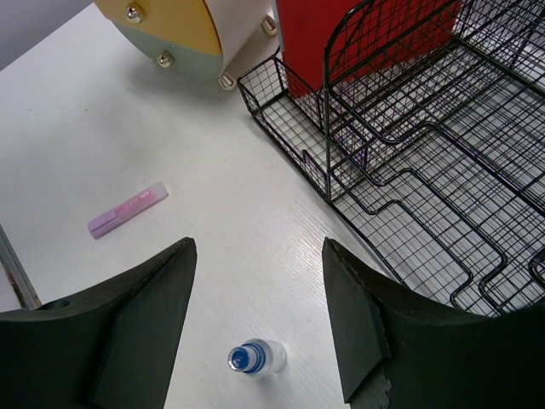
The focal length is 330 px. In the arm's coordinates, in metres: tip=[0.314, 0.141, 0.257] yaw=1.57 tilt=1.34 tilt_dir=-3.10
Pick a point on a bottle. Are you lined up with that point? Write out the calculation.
Bottle: at (260, 357)
Going straight down, the gripper lands at: (306, 320)
Error right in the image ≈ -0.029 m
Error up in the image ≈ -0.041 m
Image right, in the arm's axes = (cos(yaw), sin(yaw)) = (cos(1.57), sin(1.57)) = (0.001, 1.000)
Image up, in the arm's axes = (-sin(yaw), cos(yaw)) = (-1.000, 0.001)
Move = error right · image right + error up · image up = -0.029 · (0.001, 1.000) + (-0.041) · (-1.000, 0.001) = (0.041, -0.029) m
New position = tip + move = (0.314, 0.141) + (0.041, -0.029) = (0.355, 0.112) m
Distance to move = √(0.041² + (-0.029)²) = 0.050 m
Lined up (within 0.02 m)? 0.050 ≥ 0.02, so no
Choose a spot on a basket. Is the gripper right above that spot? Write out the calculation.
Basket: at (419, 140)
Going straight down, the gripper lands at: (306, 320)
Error right in the image ≈ 0.152 m
Error up in the image ≈ 0.215 m
Image right, in the arm's axes = (cos(yaw), sin(yaw)) = (cos(1.57), sin(1.57)) = (0.001, 1.000)
Image up, in the arm's axes = (-sin(yaw), cos(yaw)) = (-1.000, 0.001)
Move = error right · image right + error up · image up = 0.152 · (0.001, 1.000) + 0.215 · (-1.000, 0.001) = (-0.215, 0.152) m
New position = tip + move = (0.314, 0.141) + (-0.215, 0.152) = (0.099, 0.293) m
Distance to move = √((-0.215)² + 0.152²) = 0.263 m
Lined up (within 0.02 m)? 0.263 ≥ 0.02, so no
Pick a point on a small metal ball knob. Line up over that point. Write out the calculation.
Small metal ball knob: at (134, 13)
Going straight down, the gripper lands at: (306, 320)
Error right in the image ≈ -0.190 m
Error up in the image ≈ 0.352 m
Image right, in the arm's axes = (cos(yaw), sin(yaw)) = (cos(1.57), sin(1.57)) = (0.001, 1.000)
Image up, in the arm's axes = (-sin(yaw), cos(yaw)) = (-1.000, 0.001)
Move = error right · image right + error up · image up = -0.190 · (0.001, 1.000) + 0.352 · (-1.000, 0.001) = (-0.352, -0.190) m
New position = tip + move = (0.314, 0.141) + (-0.352, -0.190) = (-0.038, -0.049) m
Distance to move = √((-0.352)² + (-0.190)²) = 0.400 m
Already lined up (within 0.02 m)? 0.400 ≥ 0.02, so no
